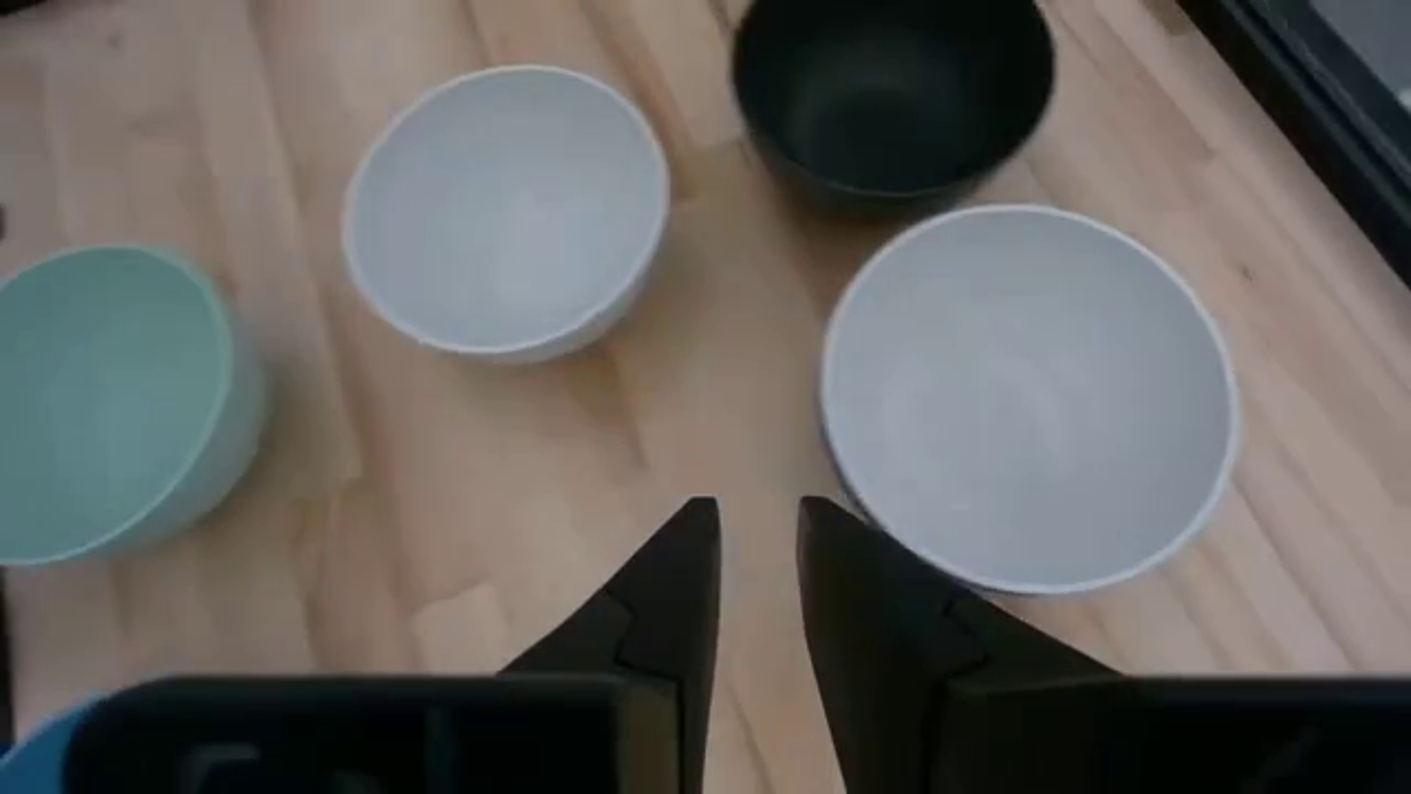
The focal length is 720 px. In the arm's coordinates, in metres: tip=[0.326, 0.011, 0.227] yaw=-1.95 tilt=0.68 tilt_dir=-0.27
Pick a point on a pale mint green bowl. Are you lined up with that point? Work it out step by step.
Pale mint green bowl: at (128, 367)
Where the gripper would land if it went straight down: (771, 601)
Offset right in the picture ≈ -0.330 m
Offset up in the picture ≈ 0.117 m
Picture right, in the arm's axes = (cos(yaw), sin(yaw)) = (cos(-1.95), sin(-1.95)) = (-0.370, -0.929)
Picture up, in the arm's axes = (-sin(yaw), cos(yaw)) = (0.929, -0.370)
Move = offset right × picture right + offset up × picture up = -0.330 × (-0.370, -0.929) + 0.117 × (0.929, -0.370) = (0.231, 0.263) m
New position = tip + move = (0.326, 0.011) + (0.231, 0.263) = (0.557, 0.274) m
Distance to move = √(0.231² + 0.263²) = 0.350 m
Lined up (within 0.02 m)? 0.350 ≥ 0.02, so no
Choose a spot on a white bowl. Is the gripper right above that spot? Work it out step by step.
White bowl: at (1030, 400)
Where the gripper would land if it went straight down: (771, 601)
Offset right in the picture ≈ 0.117 m
Offset up in the picture ≈ 0.083 m
Picture right, in the arm's axes = (cos(yaw), sin(yaw)) = (cos(-1.95), sin(-1.95)) = (-0.370, -0.929)
Picture up, in the arm's axes = (-sin(yaw), cos(yaw)) = (0.929, -0.370)
Move = offset right × picture right + offset up × picture up = 0.117 × (-0.370, -0.929) + 0.083 × (0.929, -0.370) = (0.034, -0.139) m
New position = tip + move = (0.326, 0.011) + (0.034, -0.139) = (0.360, -0.128) m
Distance to move = √(0.034² + (-0.139)²) = 0.143 m
Lined up (within 0.02 m)? 0.143 ≥ 0.02, so no
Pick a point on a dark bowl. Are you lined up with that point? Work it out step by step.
Dark bowl: at (894, 89)
Where the gripper would land if it went straight down: (771, 601)
Offset right in the picture ≈ 0.075 m
Offset up in the picture ≈ 0.268 m
Picture right, in the arm's axes = (cos(yaw), sin(yaw)) = (cos(-1.95), sin(-1.95)) = (-0.370, -0.929)
Picture up, in the arm's axes = (-sin(yaw), cos(yaw)) = (0.929, -0.370)
Move = offset right × picture right + offset up × picture up = 0.075 × (-0.370, -0.929) + 0.268 × (0.929, -0.370) = (0.221, -0.169) m
New position = tip + move = (0.326, 0.011) + (0.221, -0.169) = (0.547, -0.158) m
Distance to move = √(0.221² + (-0.169)²) = 0.278 m
Lined up (within 0.02 m)? 0.278 ≥ 0.02, so no
